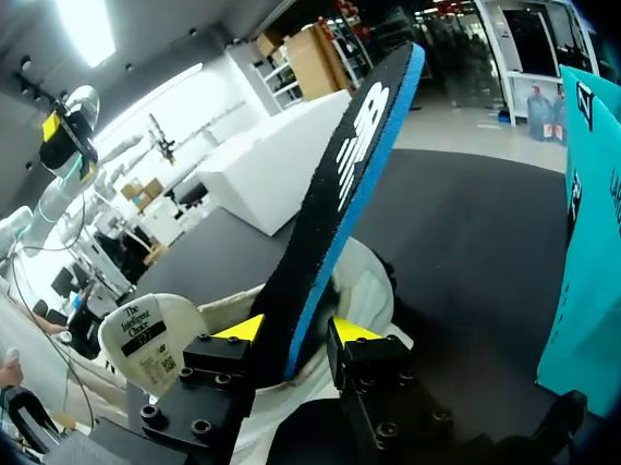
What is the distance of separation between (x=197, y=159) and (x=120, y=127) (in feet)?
6.052

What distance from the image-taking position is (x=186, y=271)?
1.489 ft

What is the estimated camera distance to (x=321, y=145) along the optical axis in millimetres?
401

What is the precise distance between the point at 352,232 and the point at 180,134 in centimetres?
454.7

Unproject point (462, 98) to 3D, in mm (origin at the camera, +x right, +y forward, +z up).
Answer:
(2199, 2348, 1899)

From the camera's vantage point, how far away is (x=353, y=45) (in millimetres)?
2333

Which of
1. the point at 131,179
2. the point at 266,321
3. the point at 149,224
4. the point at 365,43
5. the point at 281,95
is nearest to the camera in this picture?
the point at 266,321

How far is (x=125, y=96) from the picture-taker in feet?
8.938

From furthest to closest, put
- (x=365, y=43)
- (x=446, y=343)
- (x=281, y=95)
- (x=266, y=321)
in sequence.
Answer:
(x=281, y=95), (x=365, y=43), (x=446, y=343), (x=266, y=321)

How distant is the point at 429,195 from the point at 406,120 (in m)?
3.000

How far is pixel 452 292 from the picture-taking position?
0.580 feet

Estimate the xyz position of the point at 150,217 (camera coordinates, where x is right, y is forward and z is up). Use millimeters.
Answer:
(-2451, 2939, 242)

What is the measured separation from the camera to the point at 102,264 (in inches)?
55.12

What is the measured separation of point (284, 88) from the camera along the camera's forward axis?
151.41 inches

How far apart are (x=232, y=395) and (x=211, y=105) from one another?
4.888m

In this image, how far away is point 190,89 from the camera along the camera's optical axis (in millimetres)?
3425

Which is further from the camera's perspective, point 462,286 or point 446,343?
point 462,286

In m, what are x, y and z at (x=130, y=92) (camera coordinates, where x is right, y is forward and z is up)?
(-3.368, 2.743, 2.706)

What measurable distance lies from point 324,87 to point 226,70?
2.470m

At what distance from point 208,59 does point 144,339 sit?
205.80 inches

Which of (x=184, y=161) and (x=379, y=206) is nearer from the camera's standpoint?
(x=379, y=206)

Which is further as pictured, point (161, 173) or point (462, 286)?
point (161, 173)

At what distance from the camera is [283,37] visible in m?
3.293
